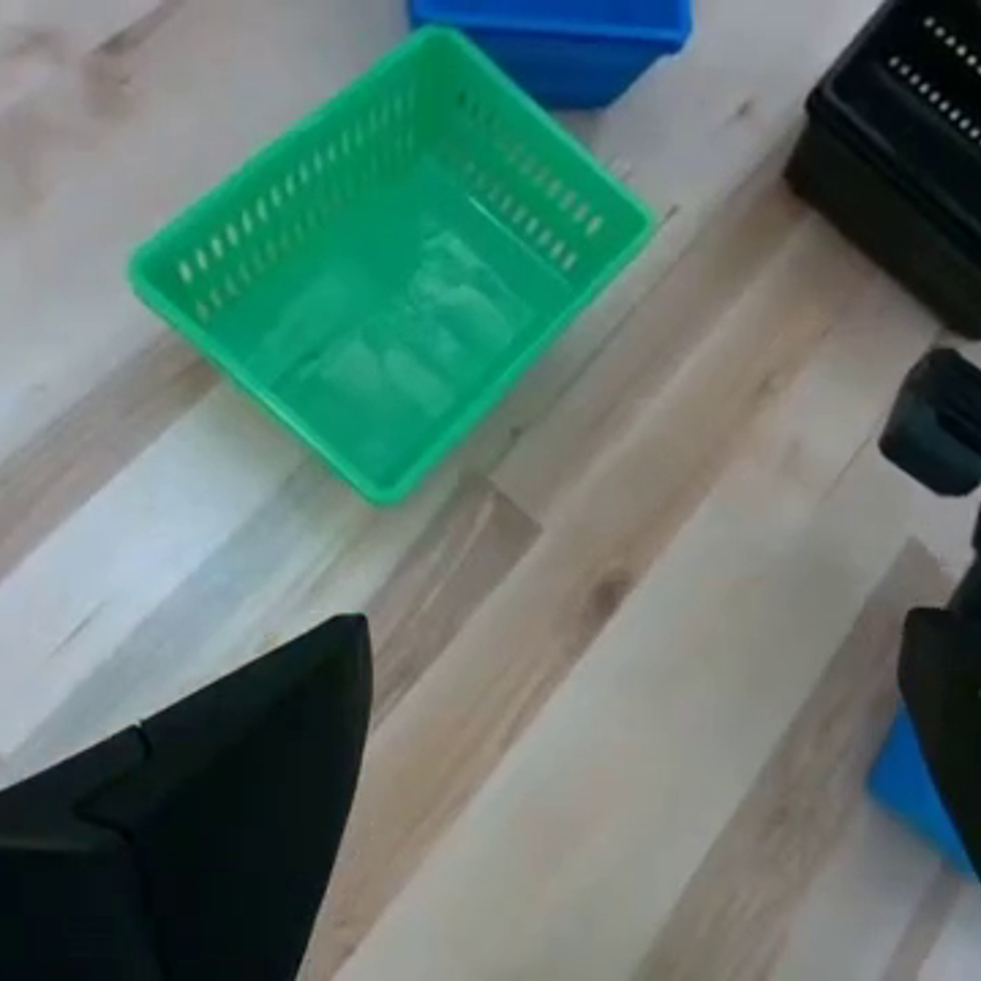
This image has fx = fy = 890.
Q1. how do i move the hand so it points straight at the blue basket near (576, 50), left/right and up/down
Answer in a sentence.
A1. For a straight-on approach to the blue basket near (576, 50), shift the end effector 0.3cm to the left and 10.6cm up.

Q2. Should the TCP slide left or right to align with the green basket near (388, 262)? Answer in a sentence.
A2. Relative to the gripper, the green basket near (388, 262) is on the left.

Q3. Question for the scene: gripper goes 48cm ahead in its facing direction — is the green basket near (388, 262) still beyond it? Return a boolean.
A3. False

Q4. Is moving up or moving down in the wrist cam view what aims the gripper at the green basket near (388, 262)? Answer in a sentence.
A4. As shown by the wrist cam, the gripper reaches the green basket near (388, 262) in aim by moving up.

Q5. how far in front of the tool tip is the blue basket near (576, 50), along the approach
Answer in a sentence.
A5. The forward offset of the blue basket near (576, 50) from the gripper's fingertips along the gripper's pointing direction is 30.4cm.

